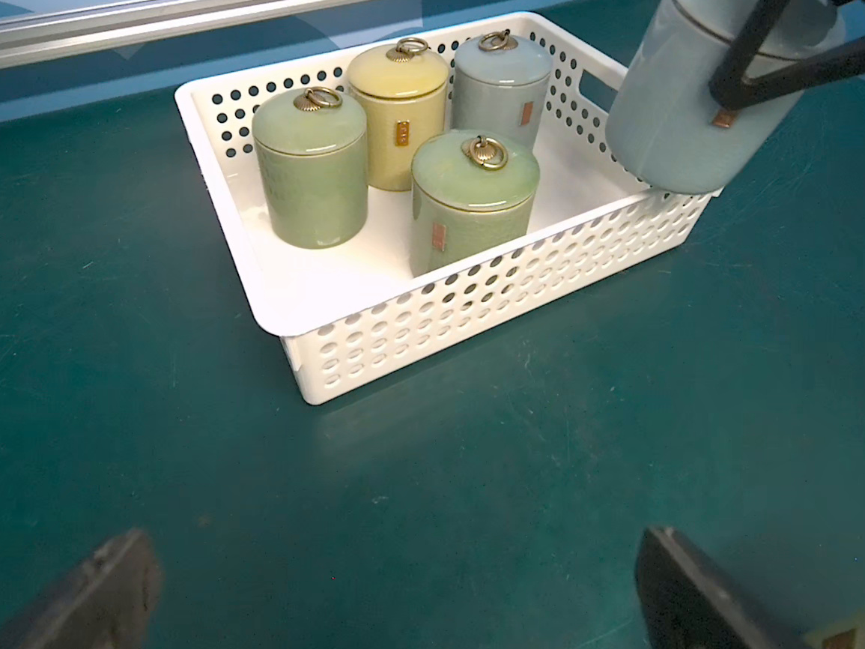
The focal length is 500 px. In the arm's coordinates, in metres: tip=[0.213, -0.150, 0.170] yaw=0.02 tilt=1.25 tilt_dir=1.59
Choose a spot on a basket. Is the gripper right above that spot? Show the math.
Basket: at (466, 301)
Spot straight below the gripper: below the image
Error right in the image ≈ 0.041 m
Error up in the image ≈ 0.155 m
Image right, in the arm's axes = (cos(yaw), sin(yaw)) = (cos(0.02), sin(0.02)) = (1.000, 0.020)
Image up, in the arm's axes = (-sin(yaw), cos(yaw)) = (-0.020, 1.000)
Move = error right · image right + error up · image up = 0.041 · (1.000, 0.020) + 0.155 · (-0.020, 1.000) = (0.038, 0.156) m
Target = tip + move = (0.213, -0.150) + (0.038, 0.156) = (0.251, 0.006) m
Distance to move = √(0.038² + 0.156²) = 0.161 m
Lined up (within 0.02 m)? 0.161 ≥ 0.02, so no
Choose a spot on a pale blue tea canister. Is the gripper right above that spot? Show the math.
Pale blue tea canister: at (670, 109)
Spot straight below the gripper: below the image
Error right in the image ≈ 0.138 m
Error up in the image ≈ 0.195 m
Image right, in the arm's axes = (cos(yaw), sin(yaw)) = (cos(0.02), sin(0.02)) = (1.000, 0.020)
Image up, in the arm's axes = (-sin(yaw), cos(yaw)) = (-0.020, 1.000)
Move = error right · image right + error up · image up = 0.138 · (1.000, 0.020) + 0.195 · (-0.020, 1.000) = (0.134, 0.198) m
Target = tip + move = (0.213, -0.150) + (0.134, 0.198) = (0.347, 0.048) m
Distance to move = √(0.134² + 0.198²) = 0.239 m
Lined up (within 0.02 m)? 0.239 ≥ 0.02, so no
